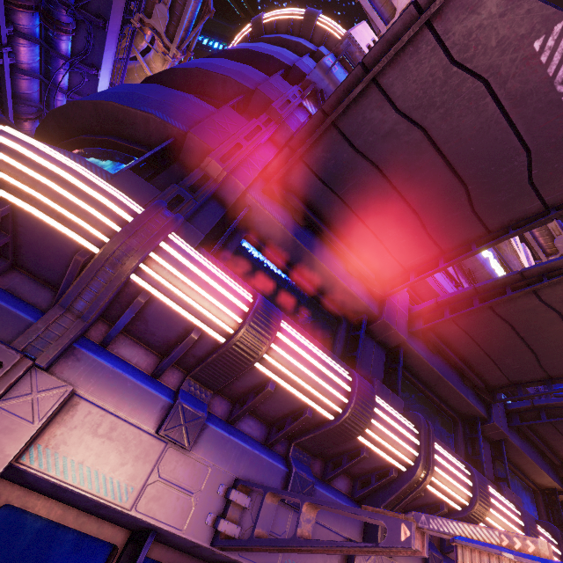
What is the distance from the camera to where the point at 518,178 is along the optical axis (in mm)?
4531

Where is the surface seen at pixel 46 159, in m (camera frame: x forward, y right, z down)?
(2.74, -2.29, -1.19)

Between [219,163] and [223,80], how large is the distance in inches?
144

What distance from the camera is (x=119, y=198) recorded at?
9.55 ft

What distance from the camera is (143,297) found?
292 centimetres

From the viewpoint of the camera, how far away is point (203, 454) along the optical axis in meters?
3.23

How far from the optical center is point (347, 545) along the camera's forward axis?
1952mm

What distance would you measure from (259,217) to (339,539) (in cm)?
528

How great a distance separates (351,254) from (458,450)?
6.22m

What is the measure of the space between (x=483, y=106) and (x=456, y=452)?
8.19 m

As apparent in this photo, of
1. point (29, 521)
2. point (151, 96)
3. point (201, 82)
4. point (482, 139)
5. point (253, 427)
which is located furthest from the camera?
point (201, 82)

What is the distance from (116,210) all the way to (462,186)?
17.4ft

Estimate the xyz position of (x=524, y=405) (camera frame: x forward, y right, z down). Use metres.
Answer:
(8.43, 7.28, 3.70)

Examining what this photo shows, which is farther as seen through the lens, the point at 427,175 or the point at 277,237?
the point at 277,237

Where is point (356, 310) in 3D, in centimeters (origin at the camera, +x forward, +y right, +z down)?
(656, 175, 67)

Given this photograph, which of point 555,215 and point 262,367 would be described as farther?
point 555,215

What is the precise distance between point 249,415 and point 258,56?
10.3 metres

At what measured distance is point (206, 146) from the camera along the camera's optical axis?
4867 mm

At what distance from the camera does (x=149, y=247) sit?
2.81 m

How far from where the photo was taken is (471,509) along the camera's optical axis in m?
4.61

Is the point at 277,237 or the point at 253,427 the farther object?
the point at 277,237

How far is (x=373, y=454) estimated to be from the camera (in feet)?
13.5

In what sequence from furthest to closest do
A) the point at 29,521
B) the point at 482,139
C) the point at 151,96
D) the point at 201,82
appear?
the point at 201,82
the point at 151,96
the point at 482,139
the point at 29,521
